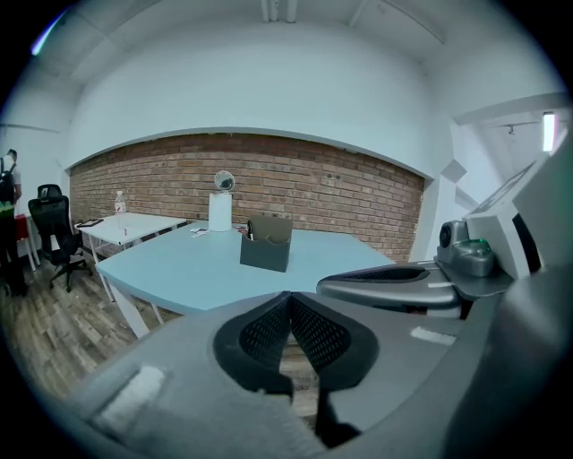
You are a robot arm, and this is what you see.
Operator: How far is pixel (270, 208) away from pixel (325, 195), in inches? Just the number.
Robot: 16.2
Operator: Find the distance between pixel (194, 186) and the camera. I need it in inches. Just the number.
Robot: 34.4
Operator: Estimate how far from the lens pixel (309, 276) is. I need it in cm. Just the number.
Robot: 40.7
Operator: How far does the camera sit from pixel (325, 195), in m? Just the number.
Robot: 0.968
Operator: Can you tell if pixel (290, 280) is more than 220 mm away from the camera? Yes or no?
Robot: yes
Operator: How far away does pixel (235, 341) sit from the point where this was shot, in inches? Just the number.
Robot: 1.7
